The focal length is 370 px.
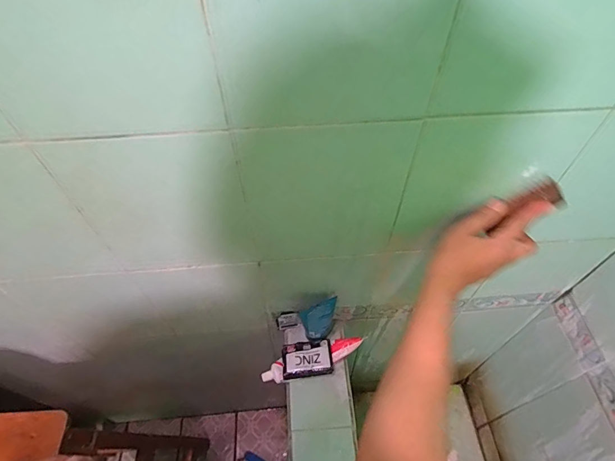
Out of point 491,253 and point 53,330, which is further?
point 53,330

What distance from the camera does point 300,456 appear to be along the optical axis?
0.652 metres

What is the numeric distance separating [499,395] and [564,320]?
1.307 feet

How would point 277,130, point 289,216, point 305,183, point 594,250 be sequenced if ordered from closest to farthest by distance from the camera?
1. point 277,130
2. point 305,183
3. point 289,216
4. point 594,250

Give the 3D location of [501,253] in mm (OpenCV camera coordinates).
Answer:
(242, 29, 462)

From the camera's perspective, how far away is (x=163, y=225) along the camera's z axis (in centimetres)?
51.2

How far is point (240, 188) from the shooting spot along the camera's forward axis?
0.454 m

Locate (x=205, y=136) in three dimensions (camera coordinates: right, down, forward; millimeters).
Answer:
(-105, -97, 382)

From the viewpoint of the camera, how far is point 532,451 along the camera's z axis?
3.037 feet

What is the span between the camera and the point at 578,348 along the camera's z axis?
0.742m

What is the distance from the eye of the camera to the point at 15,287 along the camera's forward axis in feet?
1.960

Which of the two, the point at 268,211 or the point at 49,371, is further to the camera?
the point at 49,371

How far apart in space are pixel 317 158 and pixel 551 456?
2.992 feet

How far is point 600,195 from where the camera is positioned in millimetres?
531

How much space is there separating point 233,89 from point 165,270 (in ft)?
1.167

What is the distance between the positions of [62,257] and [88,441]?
1.443 feet

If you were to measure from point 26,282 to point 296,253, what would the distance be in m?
0.436

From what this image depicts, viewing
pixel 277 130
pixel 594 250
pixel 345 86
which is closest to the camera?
pixel 345 86

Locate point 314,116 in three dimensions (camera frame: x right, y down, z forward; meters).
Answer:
(0.007, -0.116, 0.373)

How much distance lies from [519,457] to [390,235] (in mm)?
873

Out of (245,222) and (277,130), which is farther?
(245,222)

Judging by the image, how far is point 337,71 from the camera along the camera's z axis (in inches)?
13.35

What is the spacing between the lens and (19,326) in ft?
2.376
